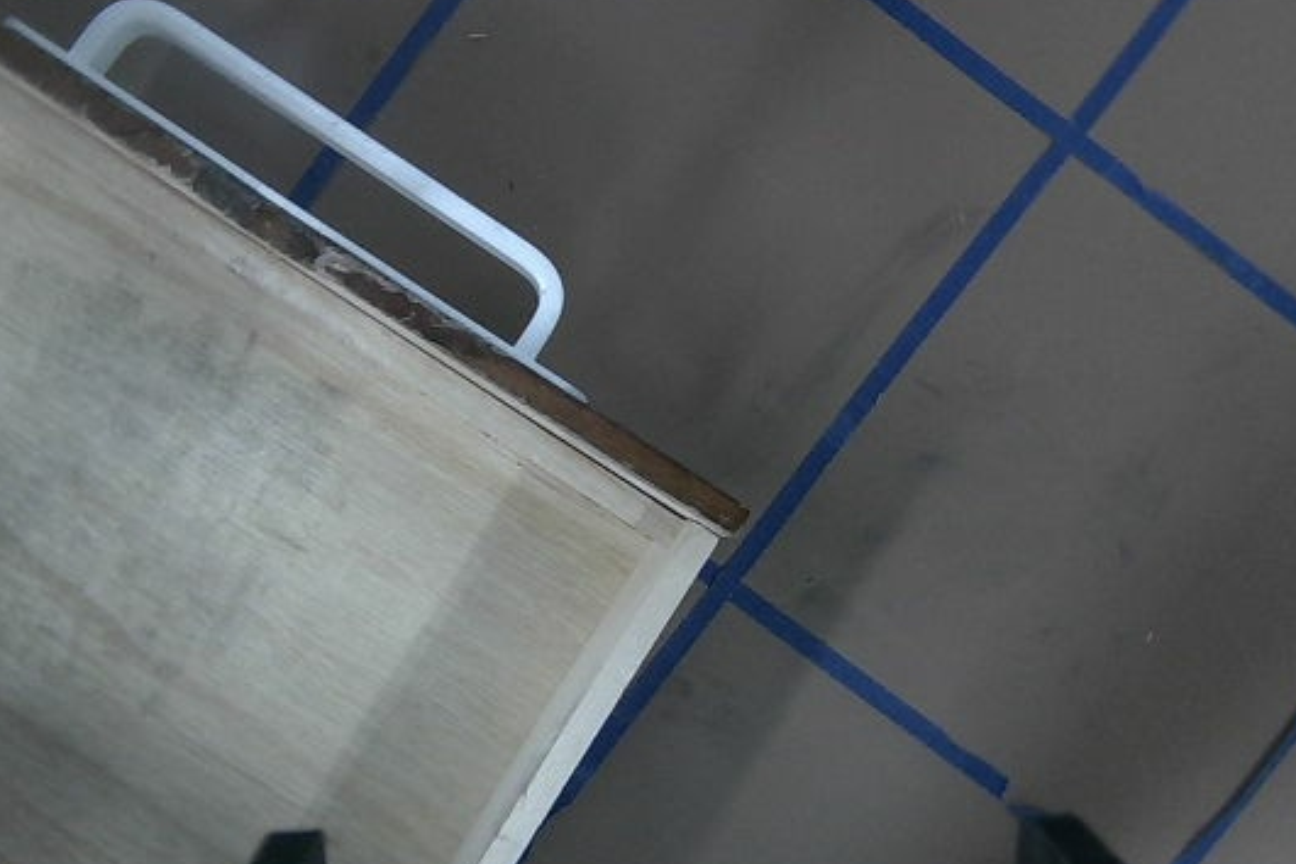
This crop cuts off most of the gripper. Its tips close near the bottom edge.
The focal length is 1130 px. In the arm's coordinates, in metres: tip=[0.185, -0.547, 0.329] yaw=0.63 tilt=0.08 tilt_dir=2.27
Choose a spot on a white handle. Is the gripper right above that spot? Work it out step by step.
White handle: pixel (133, 18)
Spot straight below the gripper: (628, 622)
Gap right in the picture: about -0.146 m
Gap up in the picture: about 0.185 m
Picture right, in the arm's axes = (cos(yaw), sin(yaw)) = (cos(0.63), sin(0.63)) = (0.808, 0.589)
Picture up, in the arm's axes = (-sin(yaw), cos(yaw)) = (-0.589, 0.808)
Move = gap right * picture right + gap up * picture up = -0.146 * (0.808, 0.589) + 0.185 * (-0.589, 0.808) = (-0.227, 0.063) m
Target = tip + move = (0.185, -0.547) + (-0.227, 0.063) = (-0.042, -0.484) m
Distance to move = sqrt((-0.227)^2 + 0.063^2) = 0.236 m
Lined up (within 0.02 m)? 0.236 >= 0.02, so no
